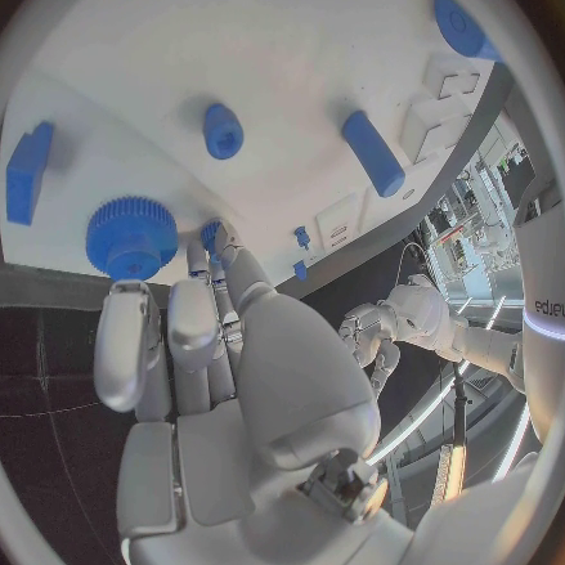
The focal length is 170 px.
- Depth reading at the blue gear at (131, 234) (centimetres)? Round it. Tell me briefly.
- 7 centimeters, roughly.
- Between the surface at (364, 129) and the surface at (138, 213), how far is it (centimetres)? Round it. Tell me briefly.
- Best guess: 13 centimeters.
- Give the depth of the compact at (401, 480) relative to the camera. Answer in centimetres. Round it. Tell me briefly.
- This photo doesn't show any compact.
